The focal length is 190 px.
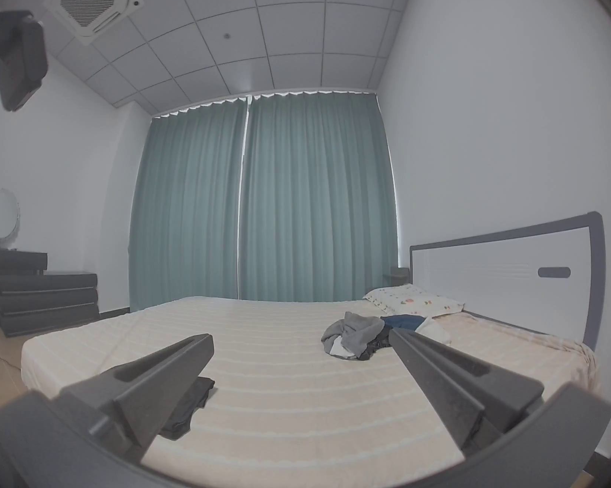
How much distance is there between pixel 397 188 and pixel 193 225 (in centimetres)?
228.7

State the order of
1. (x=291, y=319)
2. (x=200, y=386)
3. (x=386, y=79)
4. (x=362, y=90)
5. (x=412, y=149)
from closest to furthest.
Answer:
1. (x=200, y=386)
2. (x=291, y=319)
3. (x=412, y=149)
4. (x=386, y=79)
5. (x=362, y=90)

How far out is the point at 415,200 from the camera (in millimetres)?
1556

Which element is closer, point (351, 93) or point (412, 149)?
point (412, 149)

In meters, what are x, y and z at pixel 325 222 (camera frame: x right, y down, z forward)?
(0.211, -0.223, 1.982)

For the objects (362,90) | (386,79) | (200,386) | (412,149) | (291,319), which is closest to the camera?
(200,386)

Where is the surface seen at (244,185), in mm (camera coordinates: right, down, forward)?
(-669, -646, 2019)

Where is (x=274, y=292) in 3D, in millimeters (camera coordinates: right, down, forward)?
(-320, 504, 1943)

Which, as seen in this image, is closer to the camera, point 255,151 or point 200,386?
point 200,386

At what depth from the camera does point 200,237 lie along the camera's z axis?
1990 mm

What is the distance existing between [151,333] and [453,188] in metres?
1.87

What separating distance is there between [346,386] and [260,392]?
0.24 m

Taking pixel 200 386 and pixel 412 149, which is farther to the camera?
pixel 412 149

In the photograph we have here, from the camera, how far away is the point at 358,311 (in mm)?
1253

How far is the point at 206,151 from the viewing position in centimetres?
207.5

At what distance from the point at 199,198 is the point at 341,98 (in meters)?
2.18

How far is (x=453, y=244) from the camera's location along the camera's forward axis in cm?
104.8

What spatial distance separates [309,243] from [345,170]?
0.89 metres

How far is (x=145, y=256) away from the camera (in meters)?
1.98

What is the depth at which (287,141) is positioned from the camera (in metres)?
2.06

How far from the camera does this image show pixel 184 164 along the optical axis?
81.60 inches

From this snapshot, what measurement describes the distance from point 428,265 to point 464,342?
0.80 meters

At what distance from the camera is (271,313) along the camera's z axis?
124.2 cm
